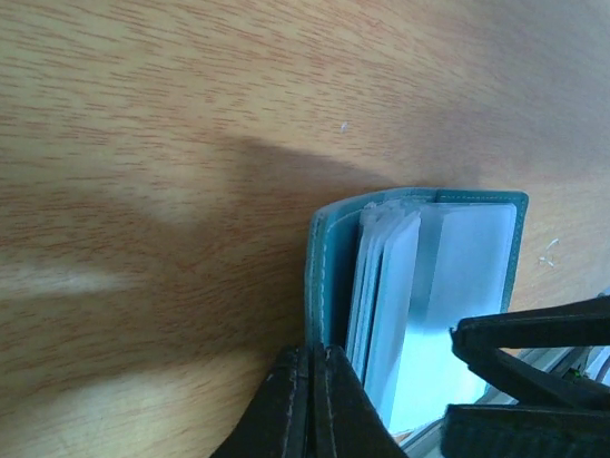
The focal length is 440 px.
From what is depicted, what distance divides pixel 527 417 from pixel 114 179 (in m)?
0.11

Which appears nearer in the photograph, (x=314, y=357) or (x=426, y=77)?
(x=314, y=357)

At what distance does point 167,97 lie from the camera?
0.299 ft

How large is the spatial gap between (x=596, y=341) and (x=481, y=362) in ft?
0.12

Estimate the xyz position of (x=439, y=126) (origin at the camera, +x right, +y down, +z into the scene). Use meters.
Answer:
(0.053, -0.041, 0.172)

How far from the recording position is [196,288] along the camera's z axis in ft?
0.35

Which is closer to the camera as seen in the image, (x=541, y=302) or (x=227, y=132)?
(x=227, y=132)

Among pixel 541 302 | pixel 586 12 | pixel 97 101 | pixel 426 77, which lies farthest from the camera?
pixel 541 302

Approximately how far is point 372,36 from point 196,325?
9.9 centimetres

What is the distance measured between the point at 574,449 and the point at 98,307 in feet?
0.36

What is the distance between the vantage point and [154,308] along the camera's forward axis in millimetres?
100

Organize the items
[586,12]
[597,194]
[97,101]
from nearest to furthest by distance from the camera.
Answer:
1. [97,101]
2. [586,12]
3. [597,194]

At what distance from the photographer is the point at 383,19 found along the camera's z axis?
0.439ft

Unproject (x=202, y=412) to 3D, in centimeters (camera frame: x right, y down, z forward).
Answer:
(-2.8, 4.9, 11.8)

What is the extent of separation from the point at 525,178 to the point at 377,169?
0.15 m

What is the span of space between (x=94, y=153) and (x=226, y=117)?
0.03 meters

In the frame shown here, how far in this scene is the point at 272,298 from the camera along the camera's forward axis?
0.417 ft

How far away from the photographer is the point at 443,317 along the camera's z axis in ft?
0.56

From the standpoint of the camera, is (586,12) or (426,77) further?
(586,12)

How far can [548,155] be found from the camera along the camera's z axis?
27.6 centimetres

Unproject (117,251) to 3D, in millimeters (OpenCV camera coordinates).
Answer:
(-39, 5, 91)

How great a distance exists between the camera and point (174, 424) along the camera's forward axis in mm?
112

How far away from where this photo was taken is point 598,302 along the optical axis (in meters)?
0.14
